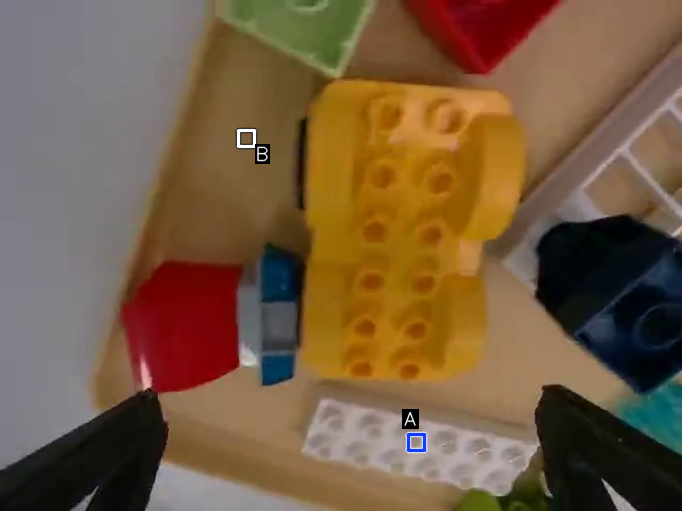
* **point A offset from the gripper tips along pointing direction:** 0.05 m
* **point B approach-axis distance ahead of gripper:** 0.07 m
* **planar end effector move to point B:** left: 0.03 m, up: 0.05 m
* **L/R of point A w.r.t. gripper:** right
